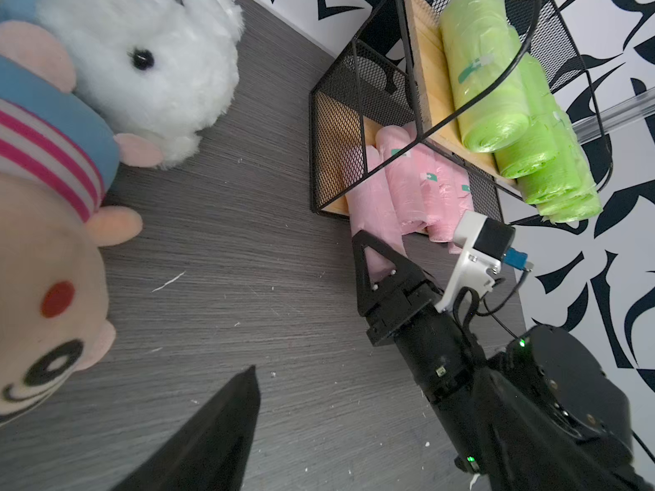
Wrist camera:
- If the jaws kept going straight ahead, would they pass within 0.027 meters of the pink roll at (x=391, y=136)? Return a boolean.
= false
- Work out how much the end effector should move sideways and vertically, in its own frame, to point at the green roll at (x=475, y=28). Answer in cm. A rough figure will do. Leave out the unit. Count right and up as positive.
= 10, 12
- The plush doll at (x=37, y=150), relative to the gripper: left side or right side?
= left
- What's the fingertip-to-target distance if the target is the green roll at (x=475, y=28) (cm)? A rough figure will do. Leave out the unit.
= 27
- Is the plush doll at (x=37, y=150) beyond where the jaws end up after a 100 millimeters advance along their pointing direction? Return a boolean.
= false
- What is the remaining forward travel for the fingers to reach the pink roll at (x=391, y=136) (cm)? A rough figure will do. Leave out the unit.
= 32
